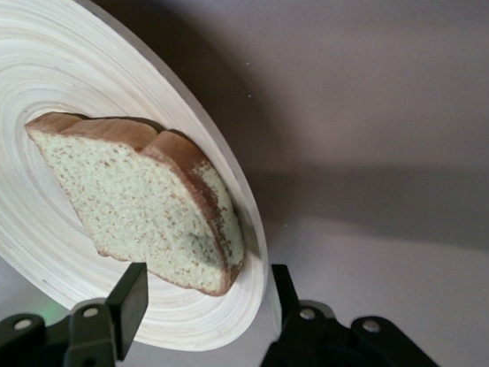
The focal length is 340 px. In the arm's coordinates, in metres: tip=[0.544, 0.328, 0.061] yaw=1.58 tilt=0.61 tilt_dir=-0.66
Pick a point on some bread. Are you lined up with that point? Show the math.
Bread: at (148, 196)
Going straight down, the gripper lands at: (218, 266)
Gap right in the image ≈ -0.040 m
Gap up in the image ≈ 0.029 m
Image right, in the arm's axes = (cos(yaw), sin(yaw)) = (cos(1.58), sin(1.58)) = (-0.009, 1.000)
Image up, in the arm's axes = (-sin(yaw), cos(yaw)) = (-1.000, -0.009)
Move = gap right × image right + gap up × image up = -0.040 × (-0.009, 1.000) + 0.029 × (-1.000, -0.009) = (-0.029, -0.040) m
New position = tip + move = (0.544, 0.328) + (-0.029, -0.040) = (0.515, 0.288) m
Distance to move = √((-0.029)² + (-0.040)²) = 0.049 m
Lined up (within 0.02 m)? 0.049 ≥ 0.02, so no
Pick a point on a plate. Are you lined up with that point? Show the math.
Plate: at (34, 50)
Going straight down, the gripper lands at: (218, 266)
Gap right in the image ≈ -0.120 m
Gap up in the image ≈ 0.087 m
Image right, in the arm's axes = (cos(yaw), sin(yaw)) = (cos(1.58), sin(1.58)) = (-0.009, 1.000)
Image up, in the arm's axes = (-sin(yaw), cos(yaw)) = (-1.000, -0.009)
Move = gap right × image right + gap up × image up = -0.120 × (-0.009, 1.000) + 0.087 × (-1.000, -0.009) = (-0.086, -0.121) m
New position = tip + move = (0.544, 0.328) + (-0.086, -0.121) = (0.458, 0.207) m
Distance to move = √((-0.086)² + (-0.121)²) = 0.148 m
Lined up (within 0.02 m)? 0.148 ≥ 0.02, so no
